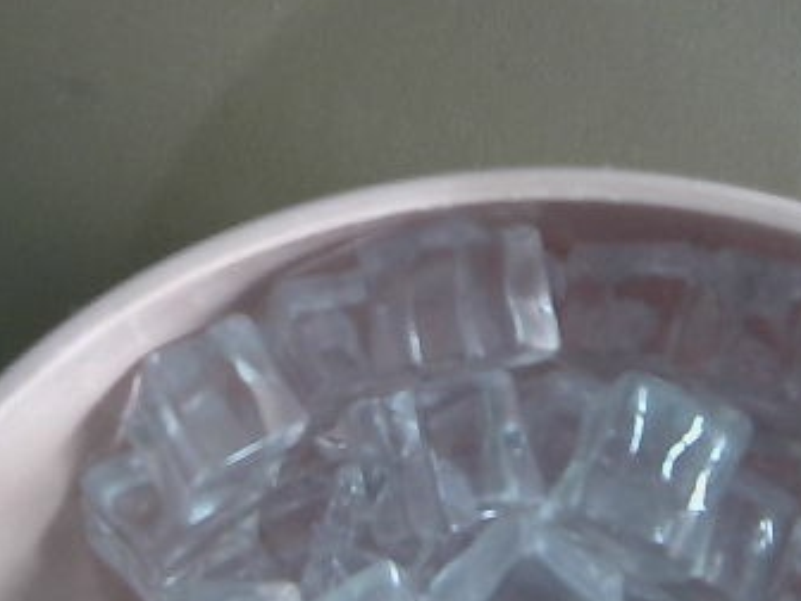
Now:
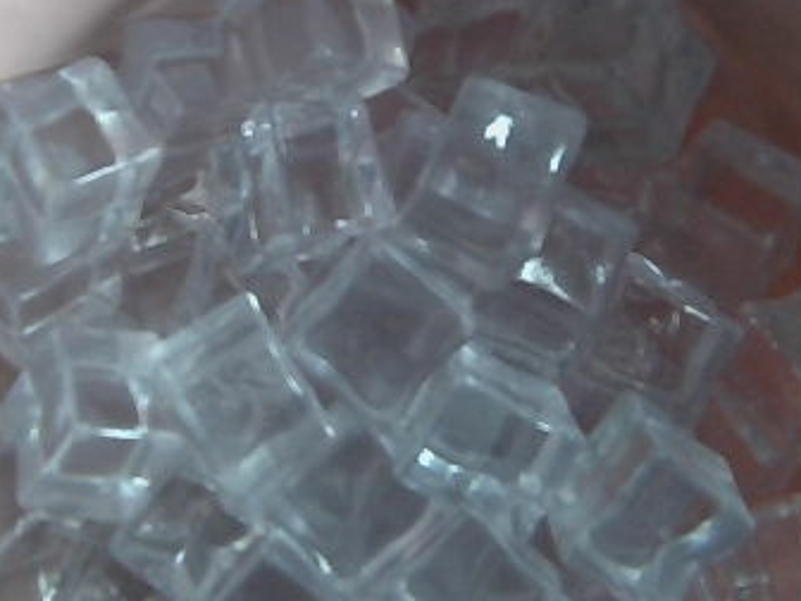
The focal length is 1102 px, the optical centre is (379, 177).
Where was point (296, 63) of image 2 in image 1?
[444, 334]
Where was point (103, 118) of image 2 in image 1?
[248, 377]
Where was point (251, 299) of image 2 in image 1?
[392, 570]
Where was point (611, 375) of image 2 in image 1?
out of view
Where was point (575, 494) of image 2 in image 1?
out of view
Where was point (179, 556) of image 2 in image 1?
out of view
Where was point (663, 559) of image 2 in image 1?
out of view
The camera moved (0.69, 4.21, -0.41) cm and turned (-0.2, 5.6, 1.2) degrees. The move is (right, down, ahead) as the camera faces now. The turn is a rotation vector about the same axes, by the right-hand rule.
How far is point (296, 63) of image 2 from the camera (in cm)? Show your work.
Same point in image 1: (444, 334)
Lens distortion: small
Without the rotation = (444, 334) rotated by (0.2, -5.6, -1.2) degrees = (339, 330)
Parallax in y = 330 - 63 = 267 px
Pixels from centre = 330 - 177 = 153 px
Depth = (focal length * move down - pixels from centre * move ahead) / parallax = (1102 * 4.21 - 153 * (-0.41)) / 267 = (4639.42 - (-62.73)) / 267 = 4702.15 / 267 = 17.6 cm
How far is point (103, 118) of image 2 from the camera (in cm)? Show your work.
Same point in image 1: (248, 377)
Lens distortion: small
Without the rotation = (248, 377) rotated by (0.2, -5.6, -1.2) degrees = (142, 380)
Parallax in y = 380 - 118 = 262 px
Pixels from centre = 380 - 177 = 203 px
Depth = (focal length * move down - pixels from centre * move ahead) / parallax = (1102 * 4.21 - 203 * (-0.41)) / 262 = (4639.42 - (-83.23)) / 262 = 4722.65 / 262 = 18.0 cm
